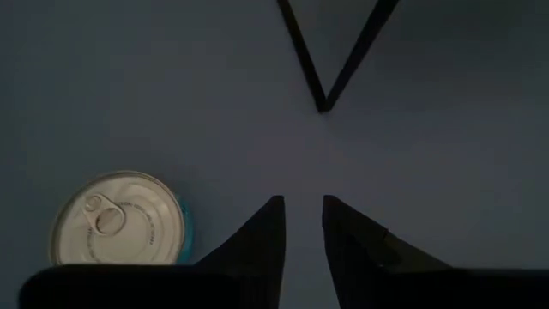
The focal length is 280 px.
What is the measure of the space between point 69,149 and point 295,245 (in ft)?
0.648

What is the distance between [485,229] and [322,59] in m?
0.201

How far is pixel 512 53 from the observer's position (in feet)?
0.894

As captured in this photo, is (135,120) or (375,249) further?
(135,120)

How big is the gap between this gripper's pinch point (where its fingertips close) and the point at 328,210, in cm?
2.2

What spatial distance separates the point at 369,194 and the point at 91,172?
0.225 meters

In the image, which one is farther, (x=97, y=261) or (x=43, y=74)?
(x=43, y=74)

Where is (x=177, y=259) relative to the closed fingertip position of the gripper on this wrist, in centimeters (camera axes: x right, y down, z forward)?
(-7.5, 5.0, 7.3)

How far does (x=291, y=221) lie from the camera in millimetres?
221

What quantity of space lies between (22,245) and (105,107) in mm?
119

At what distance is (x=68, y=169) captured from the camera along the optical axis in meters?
0.220

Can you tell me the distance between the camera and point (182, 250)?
0.610ft

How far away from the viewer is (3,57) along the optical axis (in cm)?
24.1

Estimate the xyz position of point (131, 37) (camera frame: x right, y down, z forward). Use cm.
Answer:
(-13.2, -10.8, 25.3)

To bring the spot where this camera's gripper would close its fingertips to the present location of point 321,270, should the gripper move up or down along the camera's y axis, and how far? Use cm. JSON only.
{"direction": "down", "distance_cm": 7.0}

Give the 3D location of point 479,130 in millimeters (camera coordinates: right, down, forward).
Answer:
(184, -22, 250)

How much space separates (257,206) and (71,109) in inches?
6.97

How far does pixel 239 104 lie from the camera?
243mm

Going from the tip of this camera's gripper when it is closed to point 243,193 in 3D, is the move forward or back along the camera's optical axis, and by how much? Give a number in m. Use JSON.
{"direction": "forward", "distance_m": 0.115}

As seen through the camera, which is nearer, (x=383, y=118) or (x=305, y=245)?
(x=305, y=245)

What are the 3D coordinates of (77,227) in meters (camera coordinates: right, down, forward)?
(-0.131, 0.048, 0.182)

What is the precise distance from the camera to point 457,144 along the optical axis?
0.805 feet

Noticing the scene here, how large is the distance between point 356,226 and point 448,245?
0.644 ft

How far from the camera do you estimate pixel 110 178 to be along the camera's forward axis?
0.630 feet

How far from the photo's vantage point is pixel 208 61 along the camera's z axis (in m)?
0.252

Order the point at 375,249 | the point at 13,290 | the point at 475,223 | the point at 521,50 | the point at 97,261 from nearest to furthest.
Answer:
the point at 375,249, the point at 97,261, the point at 13,290, the point at 475,223, the point at 521,50

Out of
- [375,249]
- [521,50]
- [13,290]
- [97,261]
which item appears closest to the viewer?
[375,249]
